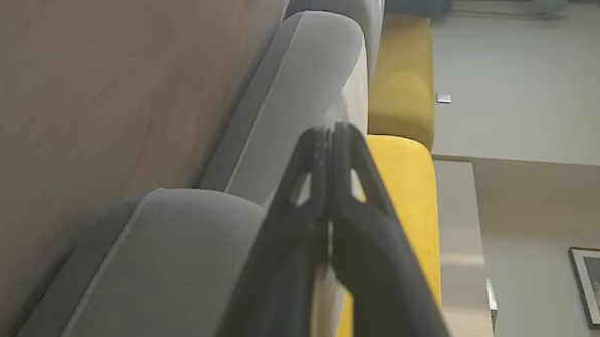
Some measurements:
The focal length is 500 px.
[request] So how far away from us is the point at <589, 90> in this picture? Round it.
[reply] 3.1 m
[request] Is the point at <148, 179> located more distant from the camera compared to the point at <276, 103>? Answer yes or no.
[reply] No
[request] Find out if the point at <542, 168> is farther than 4.9 m from the camera
Answer yes or no.
[reply] No
[request] Say the depth of the point at <148, 188>. Round it.
[reply] 1.1 m
[request] 6.2 m — is the point at <480, 78> closer than that to the camera? Answer yes or no.
[reply] Yes
